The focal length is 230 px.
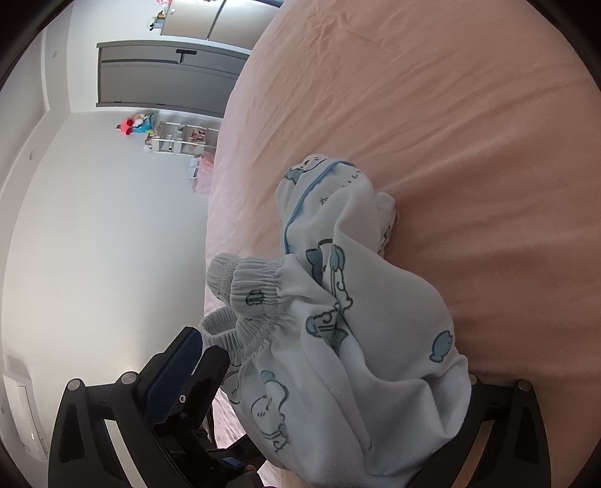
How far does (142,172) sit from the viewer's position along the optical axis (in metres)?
1.72

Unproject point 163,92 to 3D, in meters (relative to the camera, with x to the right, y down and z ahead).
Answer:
(-1.471, -1.822, 1.672)

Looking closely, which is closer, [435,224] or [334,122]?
[435,224]

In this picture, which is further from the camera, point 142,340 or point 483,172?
point 142,340

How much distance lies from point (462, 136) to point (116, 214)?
2285 millimetres

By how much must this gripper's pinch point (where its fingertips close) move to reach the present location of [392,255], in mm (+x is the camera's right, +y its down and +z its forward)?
(54, -40, 3)

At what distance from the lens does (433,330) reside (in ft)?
0.25

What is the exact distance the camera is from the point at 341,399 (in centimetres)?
6.8

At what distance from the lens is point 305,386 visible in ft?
0.25

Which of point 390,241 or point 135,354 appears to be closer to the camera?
point 390,241

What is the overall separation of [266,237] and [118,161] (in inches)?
94.86

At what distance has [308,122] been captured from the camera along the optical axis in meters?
0.22

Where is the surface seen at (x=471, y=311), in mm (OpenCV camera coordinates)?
(79, 23, 84)

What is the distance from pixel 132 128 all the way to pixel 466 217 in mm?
2824

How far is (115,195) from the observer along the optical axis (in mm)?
1563

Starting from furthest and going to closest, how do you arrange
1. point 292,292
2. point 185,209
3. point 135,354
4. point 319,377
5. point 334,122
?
point 185,209, point 135,354, point 334,122, point 292,292, point 319,377

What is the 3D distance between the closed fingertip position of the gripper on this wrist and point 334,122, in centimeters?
17.0

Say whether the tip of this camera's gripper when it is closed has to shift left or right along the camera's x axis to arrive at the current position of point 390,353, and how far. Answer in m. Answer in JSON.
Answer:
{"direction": "right", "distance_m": 0.033}

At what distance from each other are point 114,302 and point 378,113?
6.775ft

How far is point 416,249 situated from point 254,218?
10.33 inches

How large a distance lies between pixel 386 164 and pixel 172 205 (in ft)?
6.86

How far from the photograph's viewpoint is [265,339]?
0.10 metres

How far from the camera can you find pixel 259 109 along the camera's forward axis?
0.39 metres

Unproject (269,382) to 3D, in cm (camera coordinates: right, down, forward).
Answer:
(-1.3, 5.1, 8.8)

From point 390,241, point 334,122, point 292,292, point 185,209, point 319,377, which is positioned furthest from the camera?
point 185,209

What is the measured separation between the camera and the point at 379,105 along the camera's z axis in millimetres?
134

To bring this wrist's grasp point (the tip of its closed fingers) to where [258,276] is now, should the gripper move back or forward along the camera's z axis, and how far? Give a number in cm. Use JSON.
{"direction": "back", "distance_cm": 2.2}
